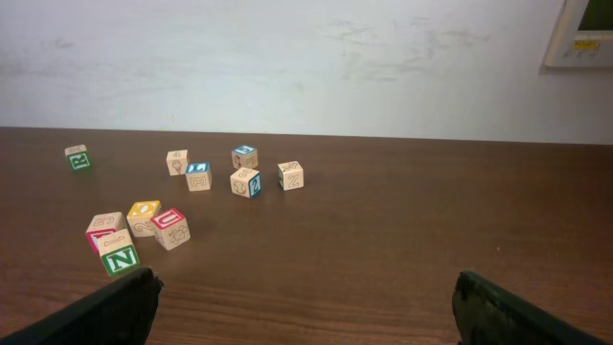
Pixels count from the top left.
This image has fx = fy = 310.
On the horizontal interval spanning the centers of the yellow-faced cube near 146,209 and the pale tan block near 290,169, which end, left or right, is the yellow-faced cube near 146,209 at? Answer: left
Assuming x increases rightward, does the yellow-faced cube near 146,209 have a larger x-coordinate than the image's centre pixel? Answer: no
